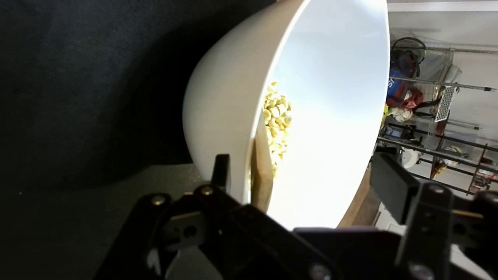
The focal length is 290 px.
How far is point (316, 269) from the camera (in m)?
0.07
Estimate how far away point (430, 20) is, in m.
2.07
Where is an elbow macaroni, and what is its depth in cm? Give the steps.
Position in the image: (277, 104)
Opposite edges: (276, 81), (278, 166)
Apparent span = √((278 − 276)² + (166 − 81)²) = 85 px
True span ≈ 12.0 cm
Distance from the camera = focal length × true span ÷ apparent span = 290 × 12.0 ÷ 85 = 40.9 cm
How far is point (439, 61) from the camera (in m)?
2.22
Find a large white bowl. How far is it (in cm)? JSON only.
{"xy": [324, 55], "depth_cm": 36.5}
